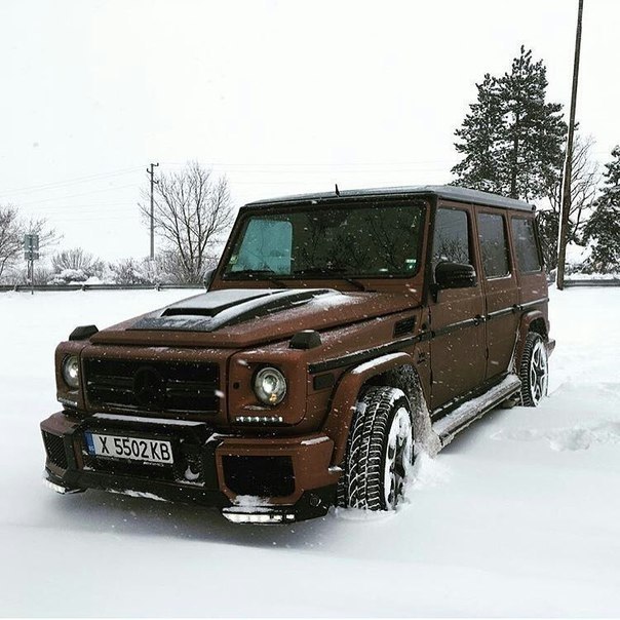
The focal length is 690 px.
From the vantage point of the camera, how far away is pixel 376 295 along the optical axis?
13.2ft

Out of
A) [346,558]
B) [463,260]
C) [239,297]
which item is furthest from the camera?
[463,260]

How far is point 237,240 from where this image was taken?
491 centimetres

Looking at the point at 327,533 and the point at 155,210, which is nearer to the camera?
the point at 327,533

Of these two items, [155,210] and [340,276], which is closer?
[340,276]

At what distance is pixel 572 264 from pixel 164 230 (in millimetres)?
26915

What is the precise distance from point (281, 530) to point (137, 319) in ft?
4.48

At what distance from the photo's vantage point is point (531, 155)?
3553 centimetres

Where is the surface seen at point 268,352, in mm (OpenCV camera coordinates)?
(-185, 189, 3047)

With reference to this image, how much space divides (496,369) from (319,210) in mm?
2038

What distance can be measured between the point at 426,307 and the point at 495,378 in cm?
162

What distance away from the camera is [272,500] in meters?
3.01

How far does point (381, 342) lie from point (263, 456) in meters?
1.02

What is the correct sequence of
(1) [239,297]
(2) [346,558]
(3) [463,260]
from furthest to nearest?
(3) [463,260] → (1) [239,297] → (2) [346,558]

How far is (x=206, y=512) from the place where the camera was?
140 inches

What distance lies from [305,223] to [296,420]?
1.92 metres

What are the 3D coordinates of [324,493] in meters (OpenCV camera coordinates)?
(0.07, 0.82, 3.07)

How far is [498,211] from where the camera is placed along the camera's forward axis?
18.6 feet

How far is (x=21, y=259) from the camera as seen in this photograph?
51938 mm

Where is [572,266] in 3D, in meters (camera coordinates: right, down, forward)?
(16.65, -2.77, 43.50)

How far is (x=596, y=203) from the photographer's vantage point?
127 ft

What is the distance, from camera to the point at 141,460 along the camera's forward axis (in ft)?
10.3

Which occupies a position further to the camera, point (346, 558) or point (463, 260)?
point (463, 260)
